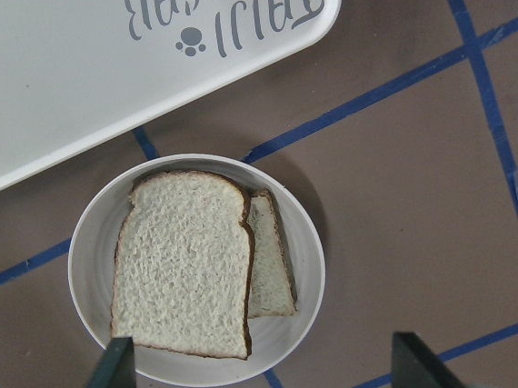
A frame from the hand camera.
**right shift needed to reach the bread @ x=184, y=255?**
Nope

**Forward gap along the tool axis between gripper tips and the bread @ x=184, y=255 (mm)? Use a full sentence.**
Ignoring sideways offset, the bread @ x=184, y=255 is ahead of the fingertips along the gripper's axis by 152 millimetres.

